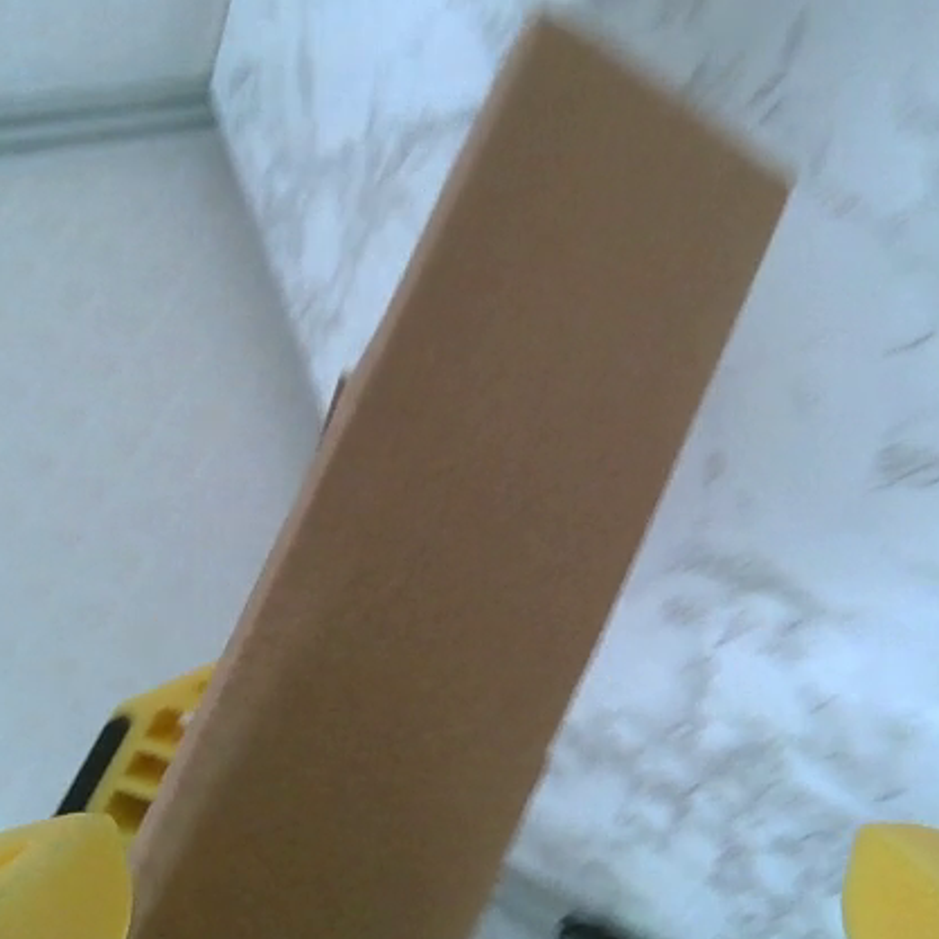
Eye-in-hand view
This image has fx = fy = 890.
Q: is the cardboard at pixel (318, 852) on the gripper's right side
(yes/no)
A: no
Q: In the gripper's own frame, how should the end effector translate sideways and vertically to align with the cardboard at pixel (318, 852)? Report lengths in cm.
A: left by 2.6 centimeters and down by 3.0 centimeters
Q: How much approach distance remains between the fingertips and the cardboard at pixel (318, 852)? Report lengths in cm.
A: 3.1 centimeters
